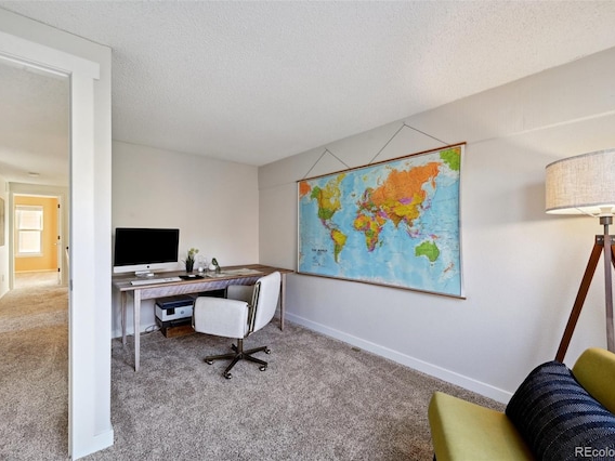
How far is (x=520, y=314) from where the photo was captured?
200cm

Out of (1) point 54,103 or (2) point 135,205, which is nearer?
(1) point 54,103

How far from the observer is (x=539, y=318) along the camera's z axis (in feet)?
6.33

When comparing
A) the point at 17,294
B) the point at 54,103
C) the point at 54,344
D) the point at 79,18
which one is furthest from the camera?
the point at 17,294

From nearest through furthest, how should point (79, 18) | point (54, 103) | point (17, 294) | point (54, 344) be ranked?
point (79, 18) < point (54, 103) < point (54, 344) < point (17, 294)

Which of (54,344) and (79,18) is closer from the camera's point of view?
(79,18)

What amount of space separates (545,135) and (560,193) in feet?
2.19

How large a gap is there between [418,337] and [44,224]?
984 centimetres

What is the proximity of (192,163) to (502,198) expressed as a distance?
345 centimetres

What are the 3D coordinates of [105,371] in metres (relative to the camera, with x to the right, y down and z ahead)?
(-1.15, 0.80, 1.53)

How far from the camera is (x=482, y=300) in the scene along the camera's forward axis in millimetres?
2168

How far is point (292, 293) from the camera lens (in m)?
3.81

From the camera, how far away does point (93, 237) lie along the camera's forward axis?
1468mm

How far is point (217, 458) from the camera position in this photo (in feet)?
4.82

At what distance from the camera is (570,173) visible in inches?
56.2

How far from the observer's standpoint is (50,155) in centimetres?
352

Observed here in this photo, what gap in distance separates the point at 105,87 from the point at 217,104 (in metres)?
0.90

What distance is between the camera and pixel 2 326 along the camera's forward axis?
130 inches

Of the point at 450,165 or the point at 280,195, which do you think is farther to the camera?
the point at 280,195

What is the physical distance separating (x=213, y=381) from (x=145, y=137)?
8.60 feet

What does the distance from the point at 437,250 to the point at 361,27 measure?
5.72 ft

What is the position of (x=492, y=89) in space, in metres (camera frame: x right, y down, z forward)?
(1.37, -1.05, 2.10)

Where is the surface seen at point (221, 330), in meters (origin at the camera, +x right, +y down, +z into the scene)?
(-0.74, 0.86, 2.35)
